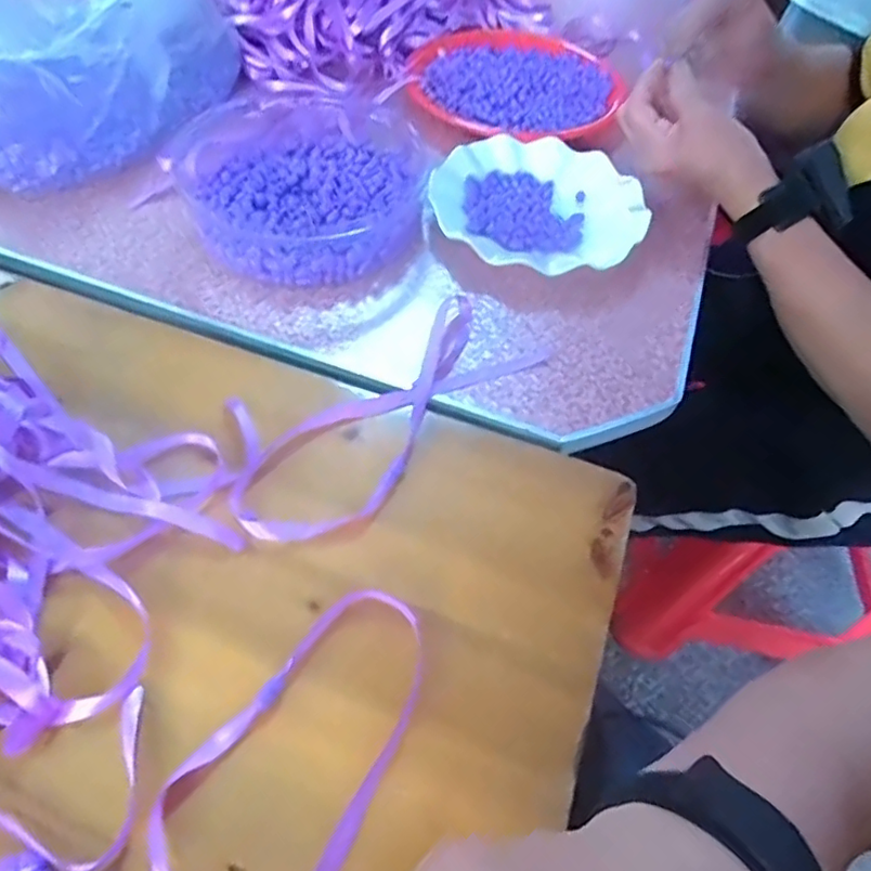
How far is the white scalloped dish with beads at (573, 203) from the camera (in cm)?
53.5
